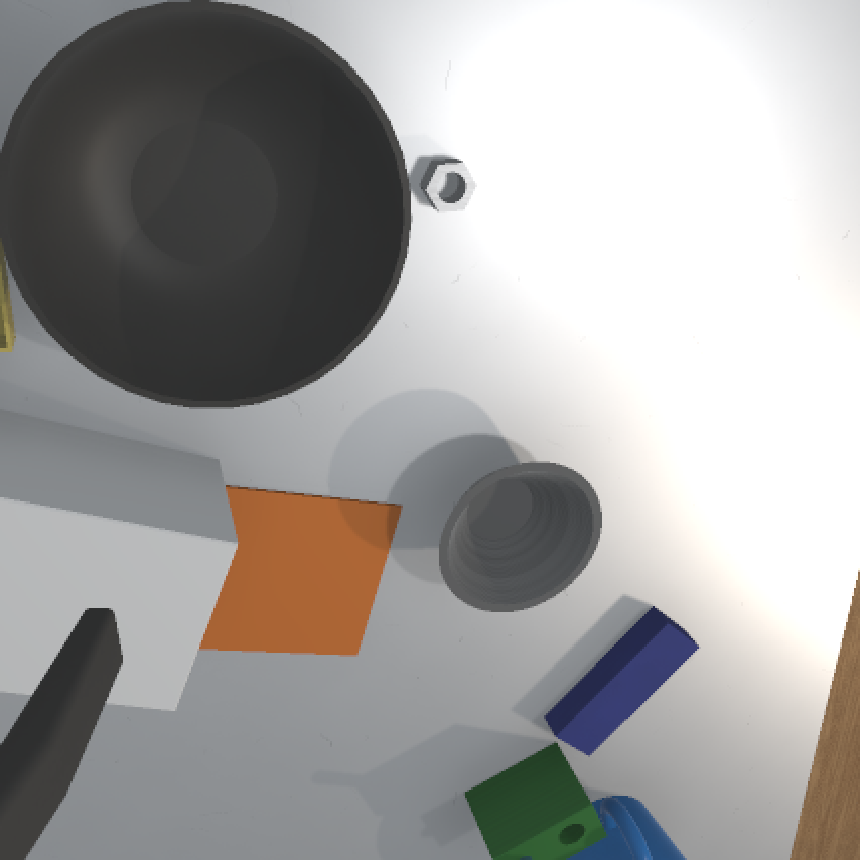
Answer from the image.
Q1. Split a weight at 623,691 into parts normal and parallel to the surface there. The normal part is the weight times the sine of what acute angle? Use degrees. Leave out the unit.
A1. 90

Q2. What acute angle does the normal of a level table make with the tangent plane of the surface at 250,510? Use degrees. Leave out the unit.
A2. 90

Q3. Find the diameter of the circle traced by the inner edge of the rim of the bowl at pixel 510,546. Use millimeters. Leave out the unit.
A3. 75

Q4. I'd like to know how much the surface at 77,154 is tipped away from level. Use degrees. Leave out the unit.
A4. 44

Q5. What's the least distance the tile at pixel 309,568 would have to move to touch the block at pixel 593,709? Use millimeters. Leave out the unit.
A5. 135

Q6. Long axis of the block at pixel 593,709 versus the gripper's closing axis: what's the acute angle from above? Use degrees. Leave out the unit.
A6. 47

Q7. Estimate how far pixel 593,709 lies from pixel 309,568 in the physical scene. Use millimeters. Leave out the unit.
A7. 199

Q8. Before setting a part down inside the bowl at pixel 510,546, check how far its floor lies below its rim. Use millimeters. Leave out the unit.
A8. 30

